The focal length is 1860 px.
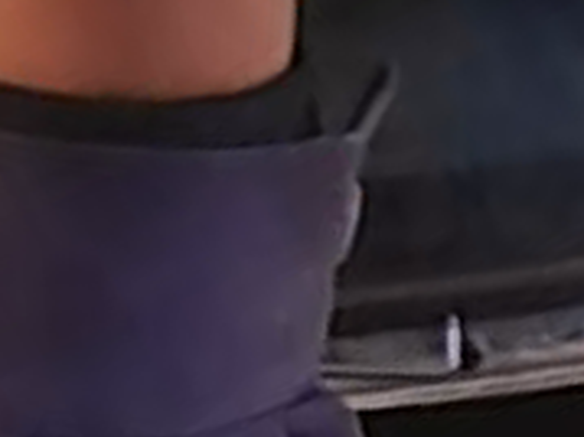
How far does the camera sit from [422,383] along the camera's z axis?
76.1 cm

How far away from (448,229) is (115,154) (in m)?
0.501

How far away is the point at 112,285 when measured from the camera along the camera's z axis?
10.45 inches

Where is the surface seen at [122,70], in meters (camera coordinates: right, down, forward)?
(-0.023, -0.020, 0.257)

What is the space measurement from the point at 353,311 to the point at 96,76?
0.514 meters

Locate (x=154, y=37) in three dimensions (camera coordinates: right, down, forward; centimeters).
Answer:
(-1.9, -2.5, 25.5)

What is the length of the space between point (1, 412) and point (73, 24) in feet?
0.195

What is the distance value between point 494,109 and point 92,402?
1.614 feet

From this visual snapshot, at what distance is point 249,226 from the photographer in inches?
10.69

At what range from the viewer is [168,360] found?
0.275 metres

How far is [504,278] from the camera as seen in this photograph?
769 mm

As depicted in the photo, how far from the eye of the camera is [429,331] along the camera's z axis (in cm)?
78.6

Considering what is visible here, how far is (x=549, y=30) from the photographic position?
0.757 metres

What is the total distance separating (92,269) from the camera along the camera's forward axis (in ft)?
0.866

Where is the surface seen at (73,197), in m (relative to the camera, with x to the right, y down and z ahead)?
(-0.030, -0.003, 0.258)

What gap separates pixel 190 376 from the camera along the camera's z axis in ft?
0.914

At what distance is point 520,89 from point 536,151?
1.03 inches
